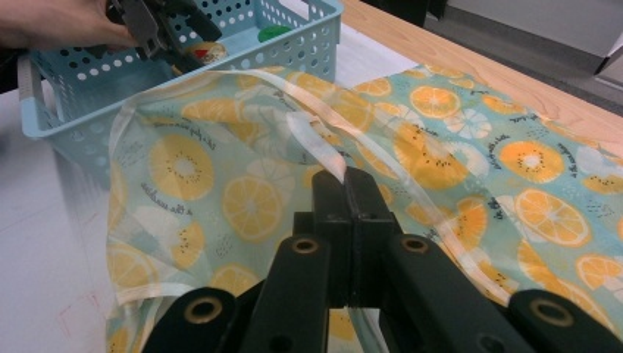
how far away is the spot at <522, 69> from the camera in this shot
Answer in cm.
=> 142.2
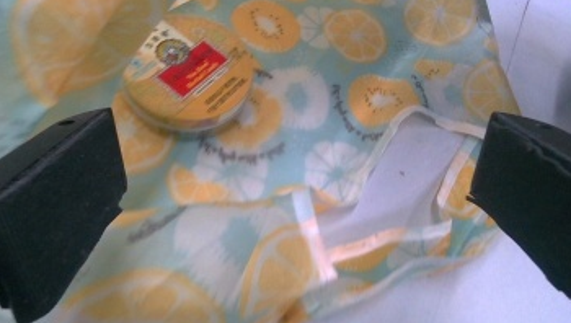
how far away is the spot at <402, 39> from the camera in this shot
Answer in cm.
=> 26.5
